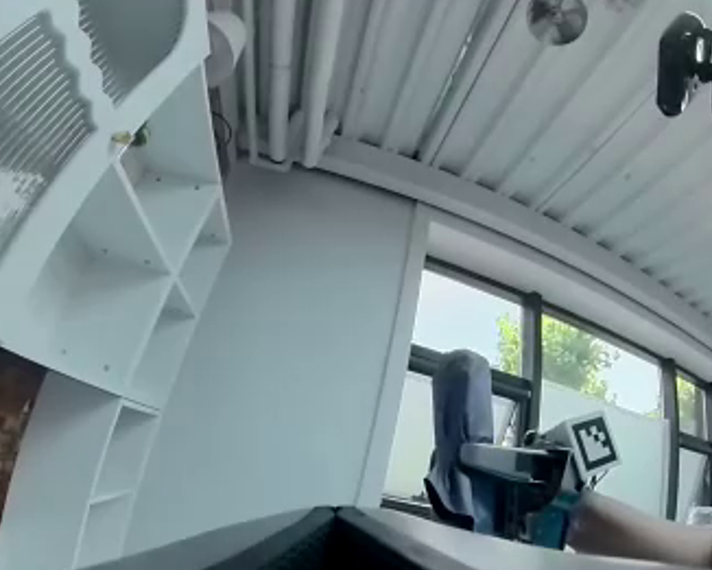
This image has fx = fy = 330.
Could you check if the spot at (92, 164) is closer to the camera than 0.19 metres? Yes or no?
no

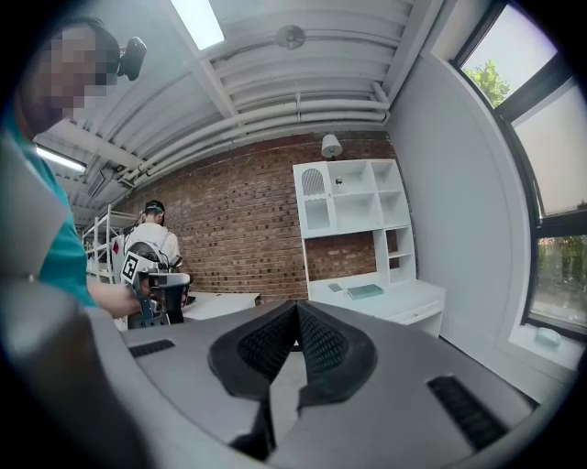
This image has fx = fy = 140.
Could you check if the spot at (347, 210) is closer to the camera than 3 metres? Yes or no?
yes

